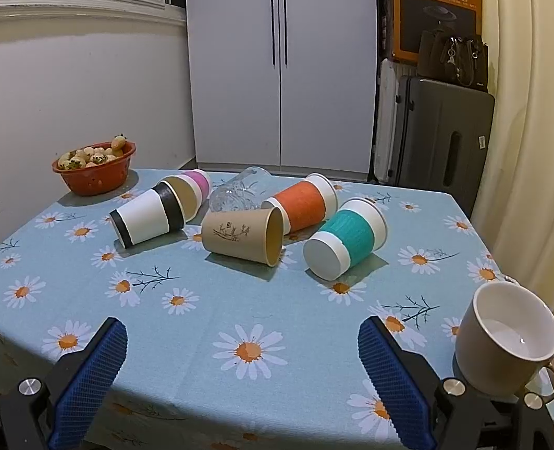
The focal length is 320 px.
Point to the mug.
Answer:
(505, 342)

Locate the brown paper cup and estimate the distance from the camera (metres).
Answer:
(244,235), 0.359 metres

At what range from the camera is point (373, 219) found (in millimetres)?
370

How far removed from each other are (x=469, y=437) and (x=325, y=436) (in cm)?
18.7

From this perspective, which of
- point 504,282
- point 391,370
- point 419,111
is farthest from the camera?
point 419,111

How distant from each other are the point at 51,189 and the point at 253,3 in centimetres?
132.8

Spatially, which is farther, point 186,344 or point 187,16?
point 187,16

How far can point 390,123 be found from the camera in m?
1.434

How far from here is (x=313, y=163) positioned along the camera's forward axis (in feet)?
5.864

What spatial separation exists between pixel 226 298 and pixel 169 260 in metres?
0.106

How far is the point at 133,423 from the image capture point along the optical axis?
10.11 inches

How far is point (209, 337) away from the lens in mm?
285

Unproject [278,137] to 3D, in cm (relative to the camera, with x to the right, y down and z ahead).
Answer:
(1.5, -48.7, 173.6)

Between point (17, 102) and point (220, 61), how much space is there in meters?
1.169

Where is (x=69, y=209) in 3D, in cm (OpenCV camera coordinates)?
(-39.3, -3.4, 51.9)

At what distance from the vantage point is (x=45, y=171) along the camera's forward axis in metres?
0.764

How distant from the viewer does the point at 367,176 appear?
176.9 cm

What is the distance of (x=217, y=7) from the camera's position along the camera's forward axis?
140.4 cm
